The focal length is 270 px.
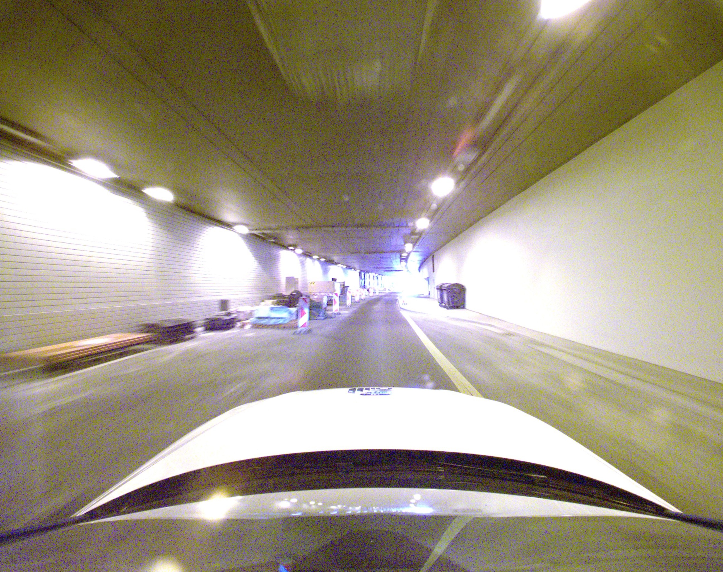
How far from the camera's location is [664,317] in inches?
176

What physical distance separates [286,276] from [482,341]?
1565 centimetres

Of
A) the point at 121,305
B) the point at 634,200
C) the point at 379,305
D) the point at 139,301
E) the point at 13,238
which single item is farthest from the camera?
the point at 379,305

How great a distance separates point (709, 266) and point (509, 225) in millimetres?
6116

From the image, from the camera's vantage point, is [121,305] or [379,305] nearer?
[121,305]

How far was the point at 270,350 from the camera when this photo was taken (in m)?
6.54

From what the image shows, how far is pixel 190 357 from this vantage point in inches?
235

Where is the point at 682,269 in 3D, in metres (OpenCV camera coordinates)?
(4.89, -0.23, 4.18)

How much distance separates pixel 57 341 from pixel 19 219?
2521 millimetres

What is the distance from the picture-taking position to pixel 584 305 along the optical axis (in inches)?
243

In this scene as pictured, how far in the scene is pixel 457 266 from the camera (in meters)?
16.8

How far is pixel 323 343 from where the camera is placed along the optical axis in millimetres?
7223

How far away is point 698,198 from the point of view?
3.94 m

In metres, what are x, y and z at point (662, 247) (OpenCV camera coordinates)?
(4.88, -0.61, 4.46)

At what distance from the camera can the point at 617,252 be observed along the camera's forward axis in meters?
5.29

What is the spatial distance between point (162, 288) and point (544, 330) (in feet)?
38.9

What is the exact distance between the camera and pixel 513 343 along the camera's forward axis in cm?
693

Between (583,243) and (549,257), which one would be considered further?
(549,257)

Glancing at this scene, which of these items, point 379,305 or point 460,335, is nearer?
point 460,335

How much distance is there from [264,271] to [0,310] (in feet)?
37.3

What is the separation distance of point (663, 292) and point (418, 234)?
11.3 metres

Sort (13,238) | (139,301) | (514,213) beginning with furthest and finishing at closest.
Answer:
1. (514,213)
2. (139,301)
3. (13,238)

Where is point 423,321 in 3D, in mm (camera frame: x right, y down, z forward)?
(2415, 1547, 11596)
